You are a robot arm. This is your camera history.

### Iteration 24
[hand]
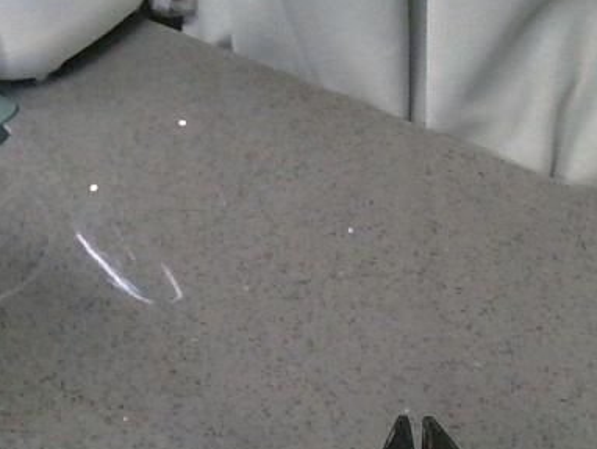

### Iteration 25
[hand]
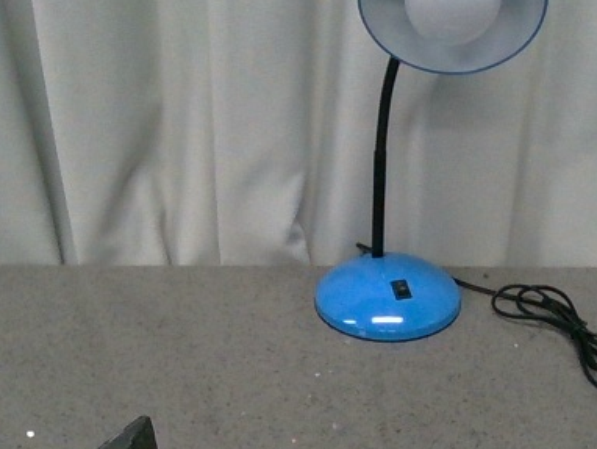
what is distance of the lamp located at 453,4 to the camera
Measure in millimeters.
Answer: 372 mm.
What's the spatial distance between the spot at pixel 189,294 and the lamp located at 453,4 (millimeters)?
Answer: 379 mm.
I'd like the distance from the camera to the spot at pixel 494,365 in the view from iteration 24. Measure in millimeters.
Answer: 316 mm.
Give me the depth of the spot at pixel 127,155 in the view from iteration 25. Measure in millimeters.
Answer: 650 mm.
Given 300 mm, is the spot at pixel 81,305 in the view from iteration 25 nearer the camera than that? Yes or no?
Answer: No.
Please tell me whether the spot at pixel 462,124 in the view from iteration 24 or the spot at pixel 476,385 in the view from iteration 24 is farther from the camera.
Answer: The spot at pixel 462,124 in the view from iteration 24.
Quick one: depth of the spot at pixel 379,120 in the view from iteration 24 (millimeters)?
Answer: 474 mm.
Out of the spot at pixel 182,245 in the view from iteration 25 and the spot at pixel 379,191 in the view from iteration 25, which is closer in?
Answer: The spot at pixel 379,191 in the view from iteration 25.
